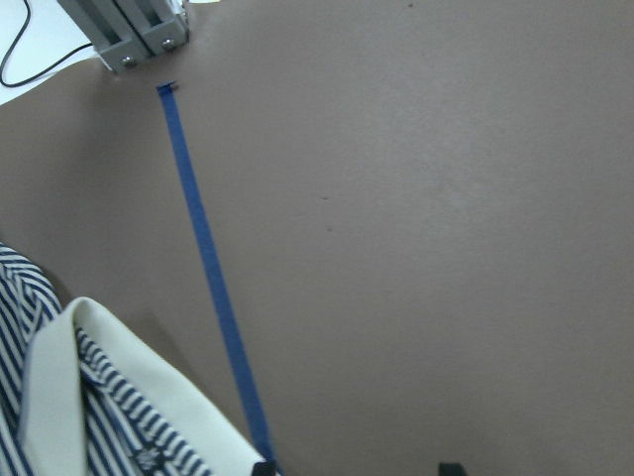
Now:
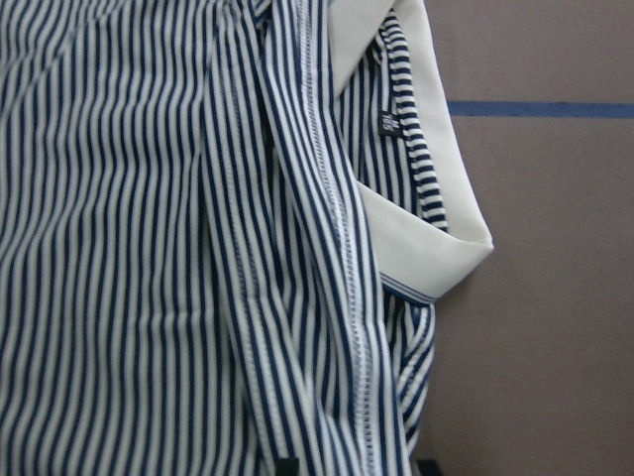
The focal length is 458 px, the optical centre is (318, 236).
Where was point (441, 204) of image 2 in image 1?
out of view
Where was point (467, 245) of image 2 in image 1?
out of view
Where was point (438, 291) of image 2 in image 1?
out of view
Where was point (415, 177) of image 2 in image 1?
out of view
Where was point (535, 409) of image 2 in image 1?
out of view
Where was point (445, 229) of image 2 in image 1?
out of view
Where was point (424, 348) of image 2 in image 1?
out of view
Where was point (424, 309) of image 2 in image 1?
out of view
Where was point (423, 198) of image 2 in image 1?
out of view
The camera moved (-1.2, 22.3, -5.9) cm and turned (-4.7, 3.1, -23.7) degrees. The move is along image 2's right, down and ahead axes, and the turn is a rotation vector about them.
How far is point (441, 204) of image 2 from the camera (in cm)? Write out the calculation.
Match in image 1: out of view, so can't triangulate
Depth by eye: about 23.1 cm
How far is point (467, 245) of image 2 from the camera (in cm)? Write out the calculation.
Match in image 1: out of view, so can't triangulate
Depth by eye: about 21.7 cm
